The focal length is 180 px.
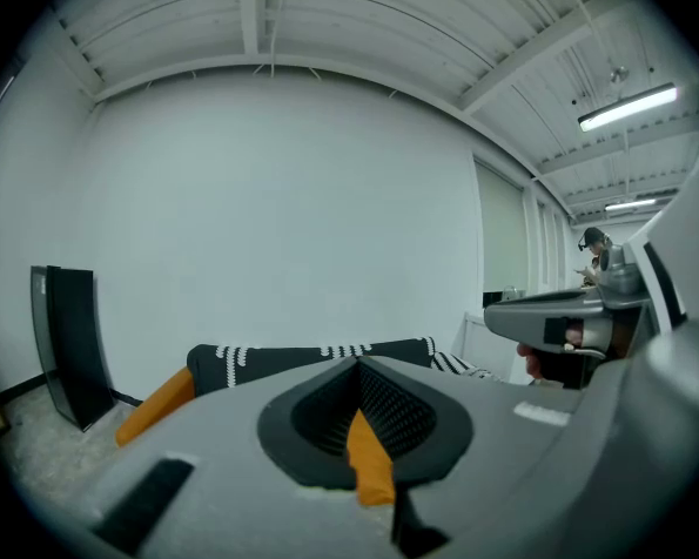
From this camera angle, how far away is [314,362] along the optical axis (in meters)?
0.978

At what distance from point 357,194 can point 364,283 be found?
588mm

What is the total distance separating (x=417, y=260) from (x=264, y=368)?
1.199 m

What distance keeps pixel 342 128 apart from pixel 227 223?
40.57 inches

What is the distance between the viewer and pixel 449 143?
4.245 ft

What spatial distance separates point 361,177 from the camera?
1093 mm

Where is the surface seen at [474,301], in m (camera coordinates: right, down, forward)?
(1.095, 0.199, 1.374)

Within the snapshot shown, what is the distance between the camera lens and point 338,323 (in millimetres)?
1085

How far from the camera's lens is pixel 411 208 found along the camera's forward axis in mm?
1193

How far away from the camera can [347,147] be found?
1.063 metres

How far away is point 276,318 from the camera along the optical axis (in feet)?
3.258

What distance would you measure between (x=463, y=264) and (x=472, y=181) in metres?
0.856

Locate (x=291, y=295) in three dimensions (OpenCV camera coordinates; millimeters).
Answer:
(-336, 94, 1012)

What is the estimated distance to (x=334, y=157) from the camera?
1.045m

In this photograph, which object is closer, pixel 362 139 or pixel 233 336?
pixel 233 336

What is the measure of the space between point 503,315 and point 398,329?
3.734ft

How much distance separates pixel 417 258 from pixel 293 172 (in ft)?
3.351

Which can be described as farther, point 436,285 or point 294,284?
point 436,285

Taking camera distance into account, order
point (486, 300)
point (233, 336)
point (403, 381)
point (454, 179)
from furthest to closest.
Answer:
point (486, 300)
point (454, 179)
point (233, 336)
point (403, 381)

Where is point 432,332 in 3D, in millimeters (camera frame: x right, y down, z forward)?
(638, 415, 1266)

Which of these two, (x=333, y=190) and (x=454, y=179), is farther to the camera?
(x=454, y=179)

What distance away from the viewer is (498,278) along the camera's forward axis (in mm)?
1703

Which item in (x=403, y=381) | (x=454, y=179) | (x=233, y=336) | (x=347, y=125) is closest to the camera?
(x=403, y=381)
